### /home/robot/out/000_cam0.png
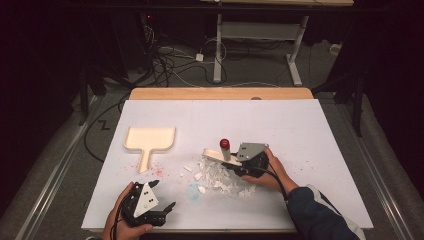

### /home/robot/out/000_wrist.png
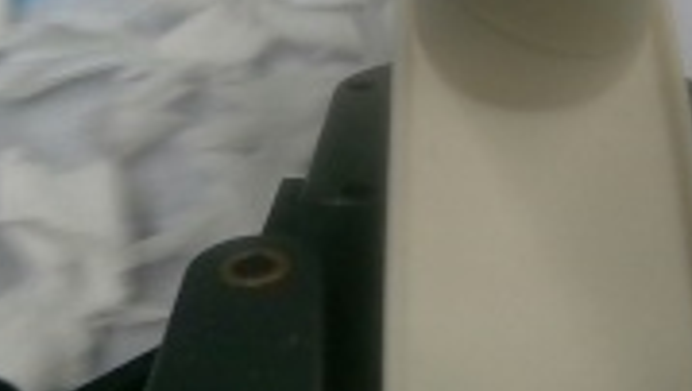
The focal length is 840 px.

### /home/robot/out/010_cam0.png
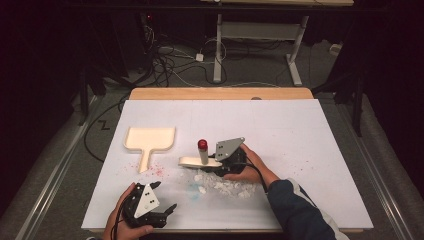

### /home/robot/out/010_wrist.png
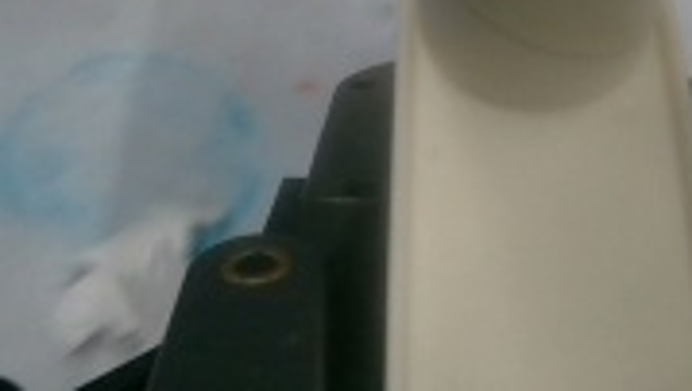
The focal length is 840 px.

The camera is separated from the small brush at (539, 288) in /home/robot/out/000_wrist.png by 0.075m.
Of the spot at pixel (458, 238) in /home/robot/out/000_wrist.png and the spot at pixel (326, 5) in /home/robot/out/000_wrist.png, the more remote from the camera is the spot at pixel (326, 5) in /home/robot/out/000_wrist.png.
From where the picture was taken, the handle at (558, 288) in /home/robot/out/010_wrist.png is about 0.075m away.
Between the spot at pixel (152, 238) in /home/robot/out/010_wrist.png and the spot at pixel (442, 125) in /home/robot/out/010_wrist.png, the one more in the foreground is the spot at pixel (442, 125) in /home/robot/out/010_wrist.png.
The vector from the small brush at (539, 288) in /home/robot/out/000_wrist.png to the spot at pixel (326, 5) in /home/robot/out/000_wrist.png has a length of 0.114m.
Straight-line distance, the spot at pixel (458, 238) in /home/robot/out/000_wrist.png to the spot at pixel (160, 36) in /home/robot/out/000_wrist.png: 0.104m.
